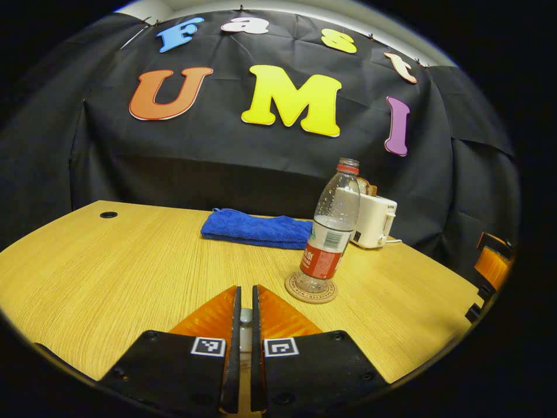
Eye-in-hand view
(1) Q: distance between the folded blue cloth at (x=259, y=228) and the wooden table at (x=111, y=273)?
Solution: Roughly 13.0 in
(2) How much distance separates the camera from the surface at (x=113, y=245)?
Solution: Roughly 9.6 in
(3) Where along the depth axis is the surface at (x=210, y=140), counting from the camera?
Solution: Roughly 20.0 in
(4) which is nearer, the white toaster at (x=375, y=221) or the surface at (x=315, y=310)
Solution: The surface at (x=315, y=310)
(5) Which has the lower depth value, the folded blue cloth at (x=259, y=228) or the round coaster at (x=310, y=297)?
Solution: The round coaster
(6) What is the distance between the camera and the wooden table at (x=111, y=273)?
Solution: Roughly 6.8 in
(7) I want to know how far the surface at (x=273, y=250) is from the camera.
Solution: Roughly 15.4 in
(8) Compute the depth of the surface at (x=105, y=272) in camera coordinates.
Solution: Roughly 6.6 in
